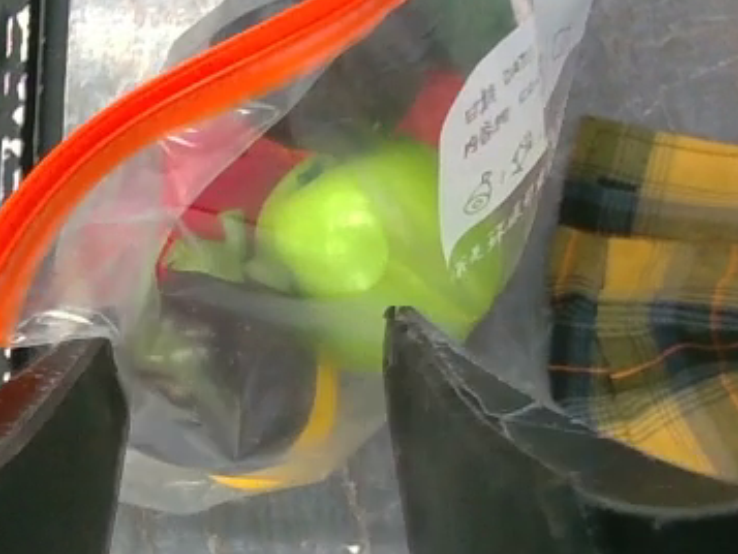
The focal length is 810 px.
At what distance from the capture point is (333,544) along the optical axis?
39.6cm

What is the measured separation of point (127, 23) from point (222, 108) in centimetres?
28.5

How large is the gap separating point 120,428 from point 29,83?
307mm

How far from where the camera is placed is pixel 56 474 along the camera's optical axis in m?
0.095

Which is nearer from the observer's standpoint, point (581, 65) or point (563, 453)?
point (563, 453)

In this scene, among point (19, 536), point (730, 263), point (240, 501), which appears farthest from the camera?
point (240, 501)

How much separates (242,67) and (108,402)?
0.201ft

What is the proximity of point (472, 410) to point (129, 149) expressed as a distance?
73 mm

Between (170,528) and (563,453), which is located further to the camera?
(170,528)

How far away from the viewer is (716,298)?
342 millimetres

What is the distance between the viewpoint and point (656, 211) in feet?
1.282

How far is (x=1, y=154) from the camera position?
1.268ft

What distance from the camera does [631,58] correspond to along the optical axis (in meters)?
0.402

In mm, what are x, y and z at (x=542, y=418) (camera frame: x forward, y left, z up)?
(98, -20, -16)

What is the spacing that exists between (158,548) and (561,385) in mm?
208

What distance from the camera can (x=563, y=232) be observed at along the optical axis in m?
0.397

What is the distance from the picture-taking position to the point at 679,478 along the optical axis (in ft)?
0.263

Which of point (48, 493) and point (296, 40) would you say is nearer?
point (48, 493)

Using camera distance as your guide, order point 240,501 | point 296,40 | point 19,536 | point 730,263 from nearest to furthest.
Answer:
point 19,536, point 296,40, point 730,263, point 240,501

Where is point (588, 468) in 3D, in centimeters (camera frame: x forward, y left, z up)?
(8.1, -2.0, -1.8)

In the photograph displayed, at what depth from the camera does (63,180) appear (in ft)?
0.424

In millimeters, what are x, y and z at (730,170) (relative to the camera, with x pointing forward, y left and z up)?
(392, -166, 50)

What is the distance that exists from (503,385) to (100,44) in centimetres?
34.6
